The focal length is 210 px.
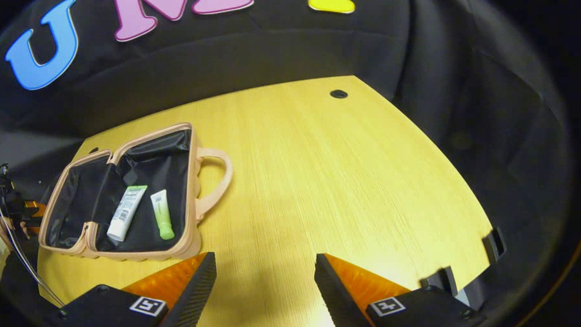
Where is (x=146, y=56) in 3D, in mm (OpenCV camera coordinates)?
(-363, -333, 378)

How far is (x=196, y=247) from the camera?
263 mm

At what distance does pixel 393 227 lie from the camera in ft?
0.965

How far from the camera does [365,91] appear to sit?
0.606 m

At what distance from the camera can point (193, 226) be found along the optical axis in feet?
0.867

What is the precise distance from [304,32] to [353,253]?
0.629 m

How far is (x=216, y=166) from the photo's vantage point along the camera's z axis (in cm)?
40.7

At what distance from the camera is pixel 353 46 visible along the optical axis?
587 mm

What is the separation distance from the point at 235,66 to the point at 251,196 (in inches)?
17.28

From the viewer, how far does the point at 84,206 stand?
258 mm

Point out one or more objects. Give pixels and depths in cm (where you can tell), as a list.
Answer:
- green tube (160,215): 30.9 cm
- yellow table (331,190): 36.4 cm
- white tube (126,213): 30.1 cm
- pink suitcase (130,251)

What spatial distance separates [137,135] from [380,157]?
682mm

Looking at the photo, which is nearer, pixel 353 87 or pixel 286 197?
pixel 286 197

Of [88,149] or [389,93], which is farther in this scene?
[389,93]

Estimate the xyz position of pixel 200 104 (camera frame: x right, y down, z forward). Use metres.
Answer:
(-0.288, -0.224, 0.610)

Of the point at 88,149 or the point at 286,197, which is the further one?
the point at 88,149

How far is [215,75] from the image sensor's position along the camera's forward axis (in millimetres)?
538

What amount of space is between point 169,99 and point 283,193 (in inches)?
19.74
